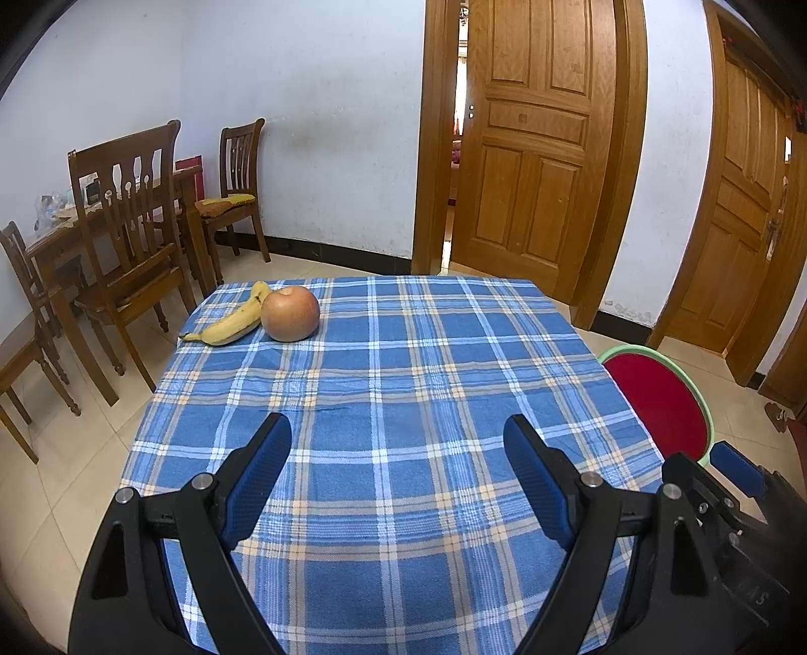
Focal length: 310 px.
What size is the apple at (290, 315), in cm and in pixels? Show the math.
Physical size ≈ 6.5 cm
Edge pixels: (289, 286), (292, 341)
Size in pixels = sqrt((292 - 289)^2 + (341 - 286)^2) = 55 px
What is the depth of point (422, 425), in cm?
27.9
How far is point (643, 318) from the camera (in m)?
1.205
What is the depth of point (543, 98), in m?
1.068
